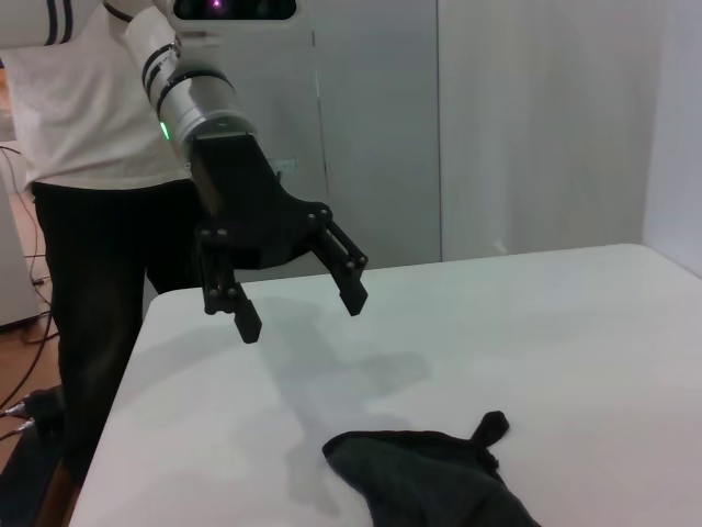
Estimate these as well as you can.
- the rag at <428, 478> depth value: 390 mm
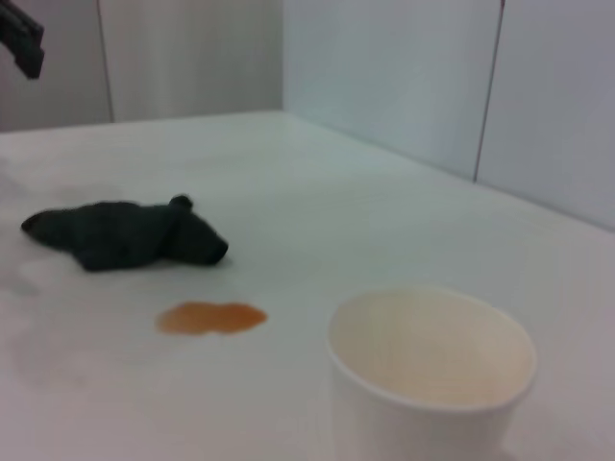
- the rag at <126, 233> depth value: 389 mm
